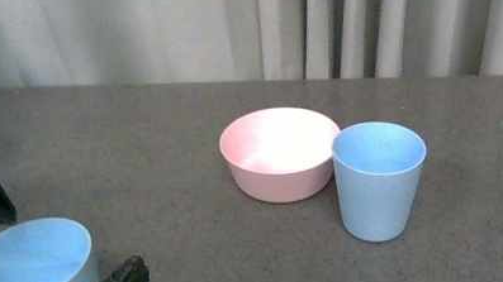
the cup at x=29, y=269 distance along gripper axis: 19.2 cm
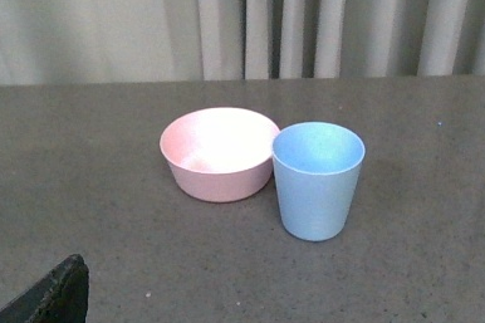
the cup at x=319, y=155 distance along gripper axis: 31.8 cm
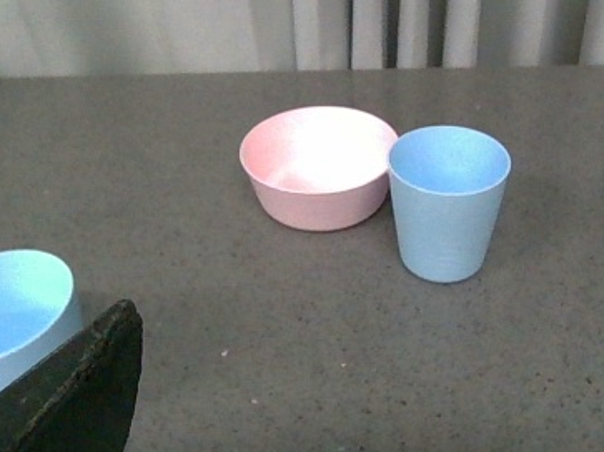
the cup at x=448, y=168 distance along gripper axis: 31.9 cm
